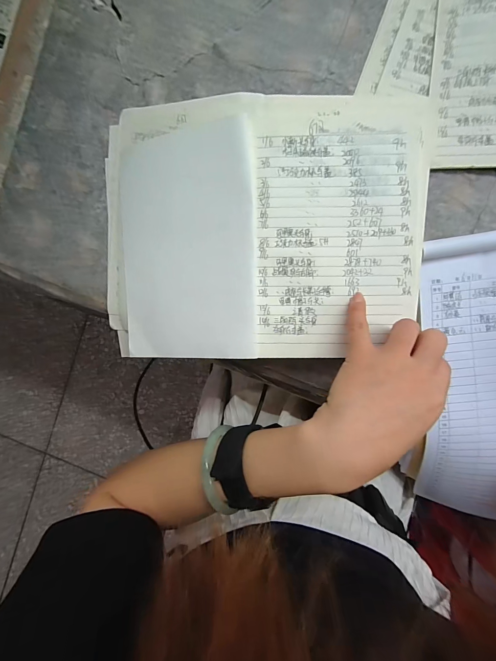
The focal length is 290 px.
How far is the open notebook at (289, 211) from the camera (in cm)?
25.6
